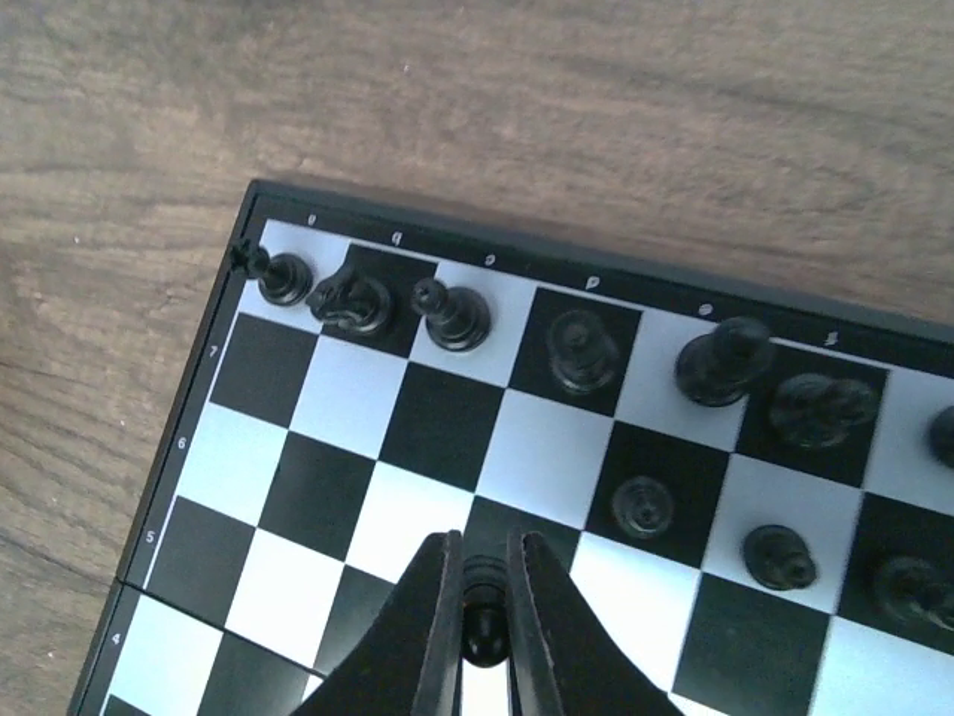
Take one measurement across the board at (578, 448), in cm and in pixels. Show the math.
True size: about 22.3 cm
Opposite edges: (160, 448), (926, 448)
Size in pixels = 926 - 160 = 766 px
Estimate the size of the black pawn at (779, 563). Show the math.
True size: about 1.5 cm
Opposite edges: (779, 525), (779, 589)
Size in pixels = 589 - 525 = 64 px
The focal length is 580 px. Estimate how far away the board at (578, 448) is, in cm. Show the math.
Distance = focal length * true size / size in pixels = 580 * 22.3 / 766 = 16.9 cm
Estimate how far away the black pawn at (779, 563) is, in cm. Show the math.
Distance = focal length * true size / size in pixels = 580 * 1.5 / 64 = 13.6 cm
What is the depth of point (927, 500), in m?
0.141
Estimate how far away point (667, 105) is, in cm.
18.9
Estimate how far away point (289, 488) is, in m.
0.179
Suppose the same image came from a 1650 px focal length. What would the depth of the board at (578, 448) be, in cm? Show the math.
Distance = focal length * true size / size in pixels = 1650 * 22.3 / 766 = 48.0 cm
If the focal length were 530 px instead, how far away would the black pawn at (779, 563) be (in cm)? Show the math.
Distance = focal length * true size / size in pixels = 530 * 1.5 / 64 = 12.4 cm
